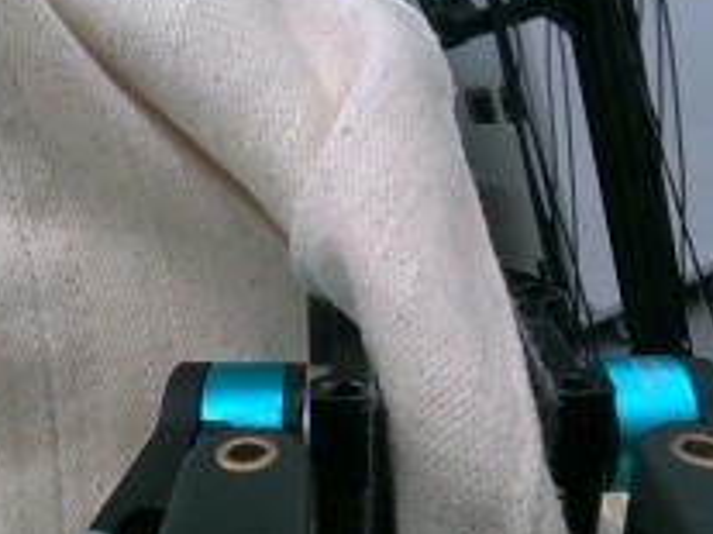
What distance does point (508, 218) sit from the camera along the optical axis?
7.735ft

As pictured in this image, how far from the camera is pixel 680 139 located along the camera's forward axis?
217.2 centimetres

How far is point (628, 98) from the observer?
1.254 meters

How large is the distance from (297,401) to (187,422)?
0.013 m

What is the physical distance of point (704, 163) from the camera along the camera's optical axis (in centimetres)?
222.2

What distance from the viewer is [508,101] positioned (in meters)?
2.137

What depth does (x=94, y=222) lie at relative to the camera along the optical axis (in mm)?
163

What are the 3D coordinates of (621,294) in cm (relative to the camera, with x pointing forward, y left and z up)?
(139.4, -49.2, -5.2)

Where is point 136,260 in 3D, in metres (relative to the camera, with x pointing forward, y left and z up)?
(0.164, 0.048, 0.001)

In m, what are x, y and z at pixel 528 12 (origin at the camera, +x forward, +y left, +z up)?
(1.218, -0.275, 0.406)

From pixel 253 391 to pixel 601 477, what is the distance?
0.041 meters

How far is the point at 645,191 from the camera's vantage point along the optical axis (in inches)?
51.19

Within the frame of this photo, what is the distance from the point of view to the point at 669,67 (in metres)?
2.091

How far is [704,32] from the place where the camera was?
7.013ft
